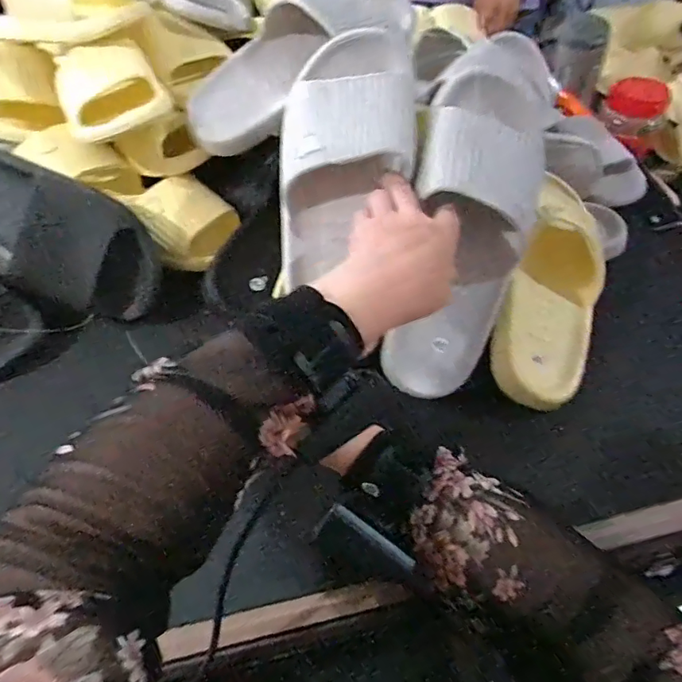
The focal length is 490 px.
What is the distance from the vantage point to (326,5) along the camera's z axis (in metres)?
0.550

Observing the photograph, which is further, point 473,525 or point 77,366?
point 77,366

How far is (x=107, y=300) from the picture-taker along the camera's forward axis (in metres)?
0.477

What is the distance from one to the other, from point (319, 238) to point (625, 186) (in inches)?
19.29

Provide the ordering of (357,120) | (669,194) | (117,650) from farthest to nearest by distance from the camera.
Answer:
(669,194) > (357,120) > (117,650)

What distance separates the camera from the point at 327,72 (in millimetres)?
441

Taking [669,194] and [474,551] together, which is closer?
[474,551]

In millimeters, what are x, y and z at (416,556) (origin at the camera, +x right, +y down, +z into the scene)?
(51, 146, 333)

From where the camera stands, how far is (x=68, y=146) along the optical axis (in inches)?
20.80

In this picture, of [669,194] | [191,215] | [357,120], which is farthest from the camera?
[669,194]

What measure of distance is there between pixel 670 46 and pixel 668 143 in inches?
14.00

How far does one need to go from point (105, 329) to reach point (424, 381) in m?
0.312

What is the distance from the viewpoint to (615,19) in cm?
116.9

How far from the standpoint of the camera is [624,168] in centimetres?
66.0

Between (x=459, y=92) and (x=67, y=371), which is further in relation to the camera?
(x=67, y=371)

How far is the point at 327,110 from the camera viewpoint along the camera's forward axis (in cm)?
41.6

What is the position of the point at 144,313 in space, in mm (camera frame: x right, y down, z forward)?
(-193, -27, 483)

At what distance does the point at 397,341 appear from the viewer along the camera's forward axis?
1.422ft

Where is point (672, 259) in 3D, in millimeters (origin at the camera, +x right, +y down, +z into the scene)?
(454, -112, 675)

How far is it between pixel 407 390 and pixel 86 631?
0.308 meters

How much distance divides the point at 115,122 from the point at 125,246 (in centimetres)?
14.0

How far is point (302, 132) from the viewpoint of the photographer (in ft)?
1.389

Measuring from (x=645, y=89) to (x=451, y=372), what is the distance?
0.572m
